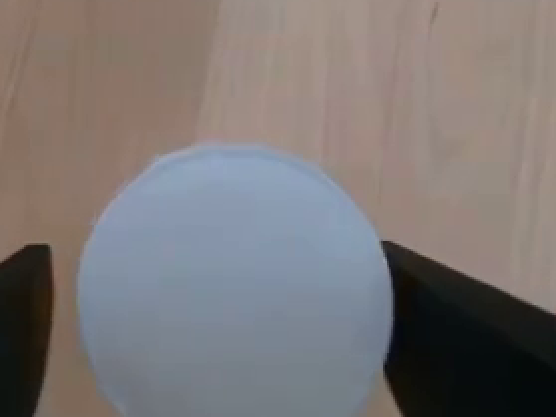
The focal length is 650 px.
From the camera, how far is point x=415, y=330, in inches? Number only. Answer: 3.8
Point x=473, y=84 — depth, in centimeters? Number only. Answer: 17.3
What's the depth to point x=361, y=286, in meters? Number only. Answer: 0.094
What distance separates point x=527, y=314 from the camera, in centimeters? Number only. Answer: 8.4
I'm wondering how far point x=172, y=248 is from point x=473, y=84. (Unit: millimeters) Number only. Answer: 111
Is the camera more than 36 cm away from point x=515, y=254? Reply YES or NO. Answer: NO
